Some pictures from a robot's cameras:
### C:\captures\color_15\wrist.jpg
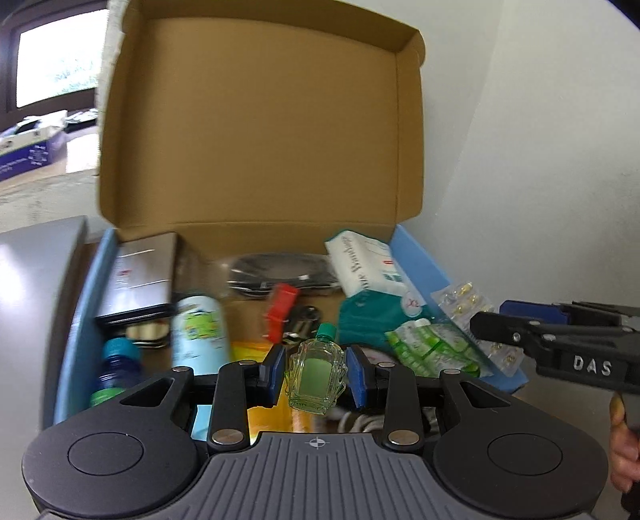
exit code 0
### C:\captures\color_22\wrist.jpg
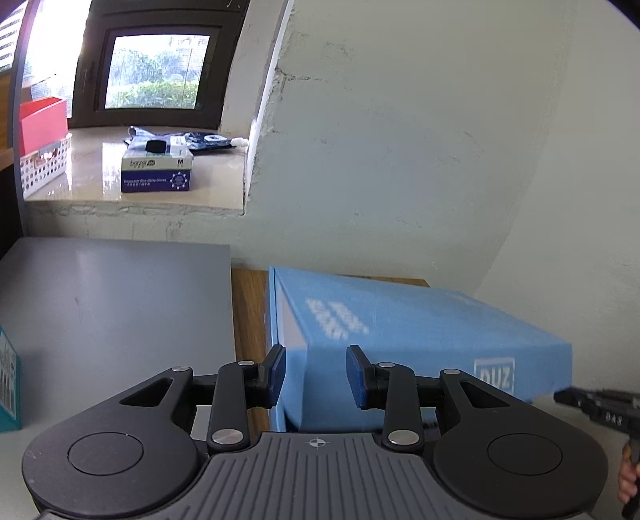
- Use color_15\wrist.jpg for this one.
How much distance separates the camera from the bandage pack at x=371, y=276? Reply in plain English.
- The bandage pack at x=371, y=276 is at a depth of 0.278 m.
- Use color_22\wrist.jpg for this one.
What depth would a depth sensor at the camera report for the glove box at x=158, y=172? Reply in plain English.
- The range from the camera to the glove box at x=158, y=172 is 0.419 m.
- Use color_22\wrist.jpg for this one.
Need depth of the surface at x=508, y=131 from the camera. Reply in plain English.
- The depth at the surface at x=508, y=131 is 0.450 m.
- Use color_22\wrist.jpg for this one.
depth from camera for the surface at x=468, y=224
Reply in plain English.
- The z-distance from the camera to the surface at x=468, y=224 is 0.558 m.
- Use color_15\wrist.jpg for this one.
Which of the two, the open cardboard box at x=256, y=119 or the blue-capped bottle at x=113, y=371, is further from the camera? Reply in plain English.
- Comparing the blue-capped bottle at x=113, y=371 and the open cardboard box at x=256, y=119, the more distant object is the open cardboard box.
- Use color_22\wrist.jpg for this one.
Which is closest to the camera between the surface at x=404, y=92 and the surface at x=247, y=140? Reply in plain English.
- Between the surface at x=404, y=92 and the surface at x=247, y=140, the one closer to the camera is the surface at x=404, y=92.
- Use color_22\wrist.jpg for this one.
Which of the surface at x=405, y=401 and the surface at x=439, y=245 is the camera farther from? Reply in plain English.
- Depth comparison of the surface at x=405, y=401 and the surface at x=439, y=245: the farther is the surface at x=439, y=245.
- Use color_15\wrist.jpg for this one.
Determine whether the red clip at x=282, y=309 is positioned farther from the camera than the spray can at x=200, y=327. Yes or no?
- yes
